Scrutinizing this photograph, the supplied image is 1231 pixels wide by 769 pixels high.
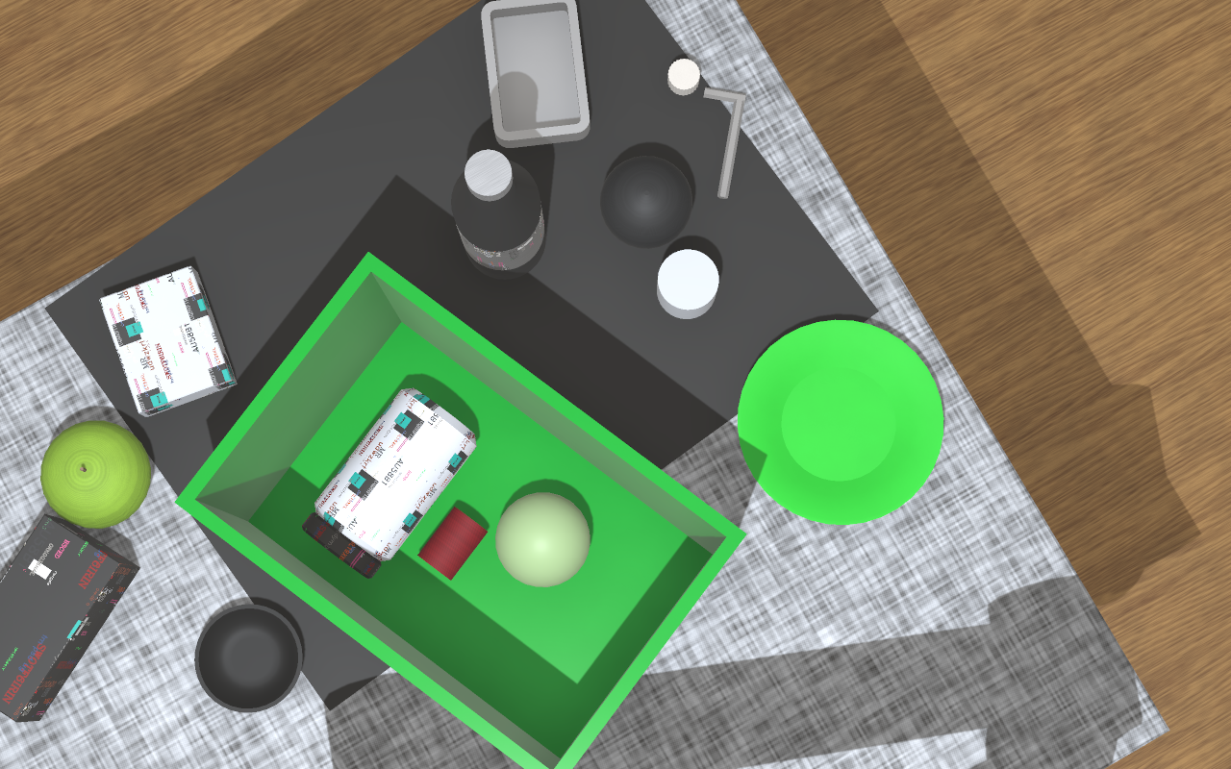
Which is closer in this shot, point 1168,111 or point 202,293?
point 202,293

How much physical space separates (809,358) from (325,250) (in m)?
0.361

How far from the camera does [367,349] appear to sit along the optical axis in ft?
5.490

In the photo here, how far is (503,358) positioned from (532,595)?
0.260 metres

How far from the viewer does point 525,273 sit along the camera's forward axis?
67.90 inches

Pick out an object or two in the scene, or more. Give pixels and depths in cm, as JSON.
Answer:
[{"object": "tray", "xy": [535, 72], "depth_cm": 174.2}, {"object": "bottle", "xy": [499, 215], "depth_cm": 155.6}]

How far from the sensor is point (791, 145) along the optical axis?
5.708 feet

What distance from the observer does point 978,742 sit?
1.687 meters

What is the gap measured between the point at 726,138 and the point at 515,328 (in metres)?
0.209

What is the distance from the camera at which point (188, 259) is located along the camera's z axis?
1728 mm

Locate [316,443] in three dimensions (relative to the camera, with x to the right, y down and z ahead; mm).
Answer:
(-216, 43, 1709)

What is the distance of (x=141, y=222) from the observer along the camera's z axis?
2590 mm

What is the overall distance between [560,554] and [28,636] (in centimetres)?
37.0

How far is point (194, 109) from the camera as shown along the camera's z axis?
260.5 cm

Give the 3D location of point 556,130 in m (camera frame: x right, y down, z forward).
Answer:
(-0.043, -0.184, 1.715)

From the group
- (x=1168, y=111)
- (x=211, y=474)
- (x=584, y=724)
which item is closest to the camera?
(x=211, y=474)

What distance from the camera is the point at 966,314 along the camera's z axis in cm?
257.7
